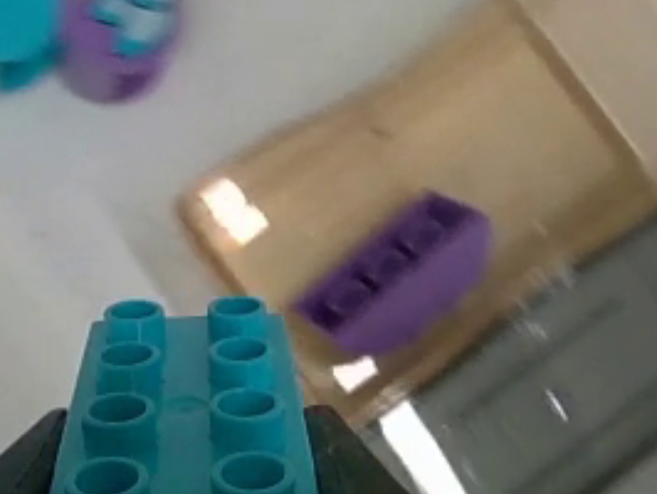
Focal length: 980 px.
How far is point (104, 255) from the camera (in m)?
0.335
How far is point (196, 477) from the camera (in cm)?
11.8
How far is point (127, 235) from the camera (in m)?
0.336
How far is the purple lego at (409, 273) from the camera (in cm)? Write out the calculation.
Real span ≈ 6.0 cm
Edges: (333, 337), (481, 214)
Span in the image = √((481 - 333)² + (337 - 214)²) = 192 px
Distance = focal length × real span / span in the image = 980 × 6.0 / 192 = 30.6 cm
